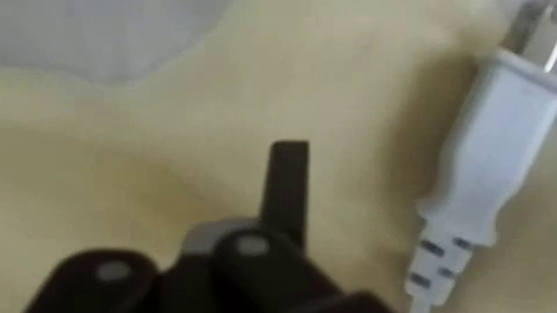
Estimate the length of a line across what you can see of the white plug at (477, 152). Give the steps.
Actual size: about 1.7 cm
Edges: (449, 136), (525, 180)
Size in pixels = sqrt((525 - 449)^2 + (180 - 136)^2) = 88 px
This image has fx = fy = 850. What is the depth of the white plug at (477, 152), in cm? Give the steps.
Distance from the camera = focal length * actual size / size in pixels = 850 * 1.7 / 88 = 16.4 cm
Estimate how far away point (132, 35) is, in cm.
18.9
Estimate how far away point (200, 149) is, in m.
0.186
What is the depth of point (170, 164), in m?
0.187
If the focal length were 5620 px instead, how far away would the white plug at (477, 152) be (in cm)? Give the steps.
Distance from the camera = focal length * actual size / size in pixels = 5620 * 1.7 / 88 = 108.6 cm
